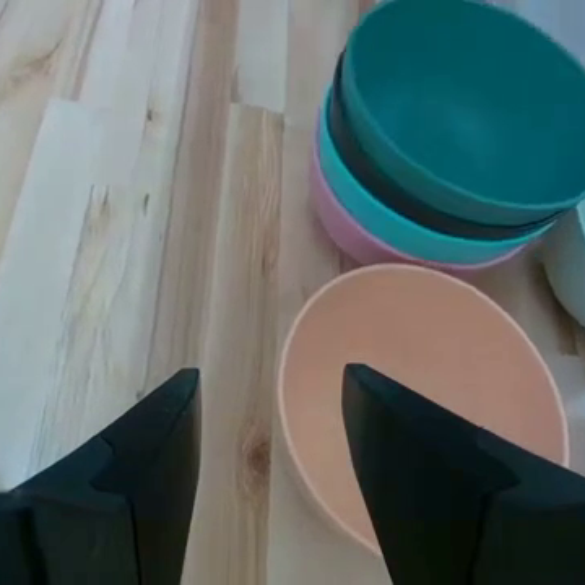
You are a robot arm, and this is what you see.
Considering only the image's vertical axis, to reach the turquoise bowl at column 473, row 104, which way does the pink bowl at column 366, row 249 need to move? up
In the wrist camera image, does the pink bowl at column 366, row 249 need to be moved right or left to be at the turquoise bowl at column 473, row 104? right
